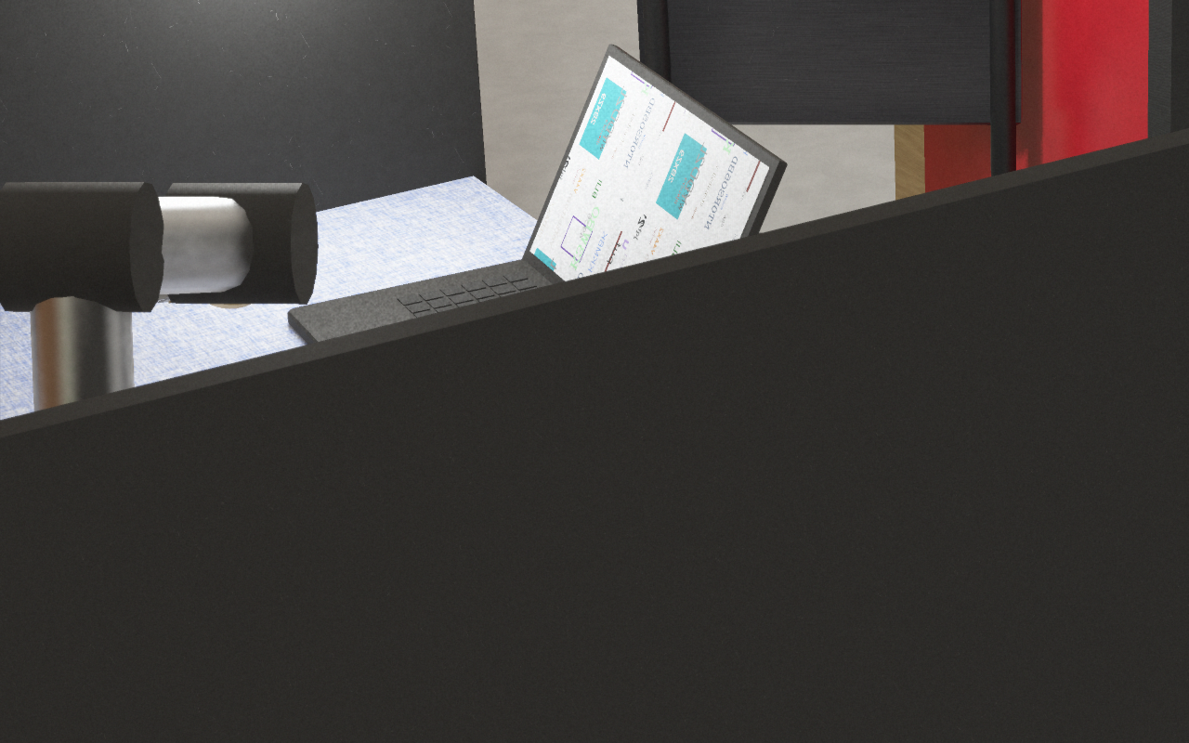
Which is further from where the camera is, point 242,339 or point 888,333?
point 242,339

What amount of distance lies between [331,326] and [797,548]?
1.023 m

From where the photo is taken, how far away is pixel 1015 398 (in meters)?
2.019

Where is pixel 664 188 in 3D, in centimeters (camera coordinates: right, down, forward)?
(5.6, -14.7, 288.1)

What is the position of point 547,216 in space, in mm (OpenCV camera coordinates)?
(-39, -130, 3035)

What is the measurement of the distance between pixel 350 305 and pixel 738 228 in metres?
0.383

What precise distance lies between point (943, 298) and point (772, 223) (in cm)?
336.9

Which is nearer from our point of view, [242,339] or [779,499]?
[779,499]

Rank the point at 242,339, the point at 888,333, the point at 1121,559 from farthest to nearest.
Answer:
the point at 242,339
the point at 1121,559
the point at 888,333

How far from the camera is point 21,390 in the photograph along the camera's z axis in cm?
289.0

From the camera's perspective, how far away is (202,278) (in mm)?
2470

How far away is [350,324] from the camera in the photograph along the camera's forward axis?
294.6 centimetres

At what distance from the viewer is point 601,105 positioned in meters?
3.002

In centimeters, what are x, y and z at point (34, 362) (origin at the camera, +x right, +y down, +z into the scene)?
(-36.9, -0.6, 237.9)

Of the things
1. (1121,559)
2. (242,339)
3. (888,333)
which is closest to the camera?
(888,333)

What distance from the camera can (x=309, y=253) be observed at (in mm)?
2565

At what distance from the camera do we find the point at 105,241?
2.334 m

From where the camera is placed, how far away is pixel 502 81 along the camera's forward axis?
235.25 inches

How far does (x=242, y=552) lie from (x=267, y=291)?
0.720 metres

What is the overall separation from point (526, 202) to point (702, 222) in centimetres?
265.7

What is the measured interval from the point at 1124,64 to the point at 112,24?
4.020 ft

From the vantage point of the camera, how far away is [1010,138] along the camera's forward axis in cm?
395.8

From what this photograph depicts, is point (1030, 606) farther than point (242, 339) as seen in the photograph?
No
